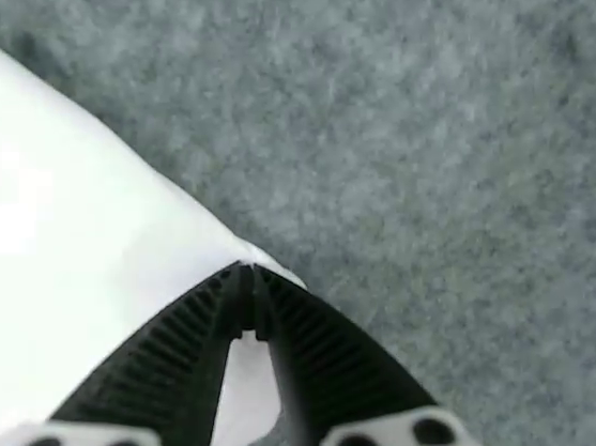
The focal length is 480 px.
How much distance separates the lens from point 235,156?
0.118m

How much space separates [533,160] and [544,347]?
65 mm

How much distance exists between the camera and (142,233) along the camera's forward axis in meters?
0.116

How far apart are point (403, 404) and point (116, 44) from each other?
0.306 ft

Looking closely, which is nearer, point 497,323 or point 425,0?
point 425,0

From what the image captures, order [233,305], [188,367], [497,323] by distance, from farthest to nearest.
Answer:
[497,323] > [233,305] > [188,367]

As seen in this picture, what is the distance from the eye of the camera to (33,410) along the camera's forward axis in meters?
0.130

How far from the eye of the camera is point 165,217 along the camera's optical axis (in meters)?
0.116

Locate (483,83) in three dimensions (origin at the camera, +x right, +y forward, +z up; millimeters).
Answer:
(46, 121, 34)

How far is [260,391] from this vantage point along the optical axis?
5.39 inches

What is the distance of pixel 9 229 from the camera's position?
110 millimetres

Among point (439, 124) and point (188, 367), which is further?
point (439, 124)

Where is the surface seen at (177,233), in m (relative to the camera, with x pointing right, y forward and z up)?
(-0.030, 0.118, -0.003)

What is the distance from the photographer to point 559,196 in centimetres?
13.9

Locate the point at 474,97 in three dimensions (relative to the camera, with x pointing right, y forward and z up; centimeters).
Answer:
(4.4, 12.2, 3.1)

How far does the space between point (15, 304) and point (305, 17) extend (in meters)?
0.097

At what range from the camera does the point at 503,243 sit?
0.141m

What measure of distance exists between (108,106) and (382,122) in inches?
2.56

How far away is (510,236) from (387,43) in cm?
6.7

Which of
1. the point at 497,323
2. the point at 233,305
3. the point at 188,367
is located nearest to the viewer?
the point at 188,367

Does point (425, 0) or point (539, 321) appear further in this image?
point (539, 321)

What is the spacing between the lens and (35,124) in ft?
0.338

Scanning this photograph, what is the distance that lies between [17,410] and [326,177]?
10.3cm
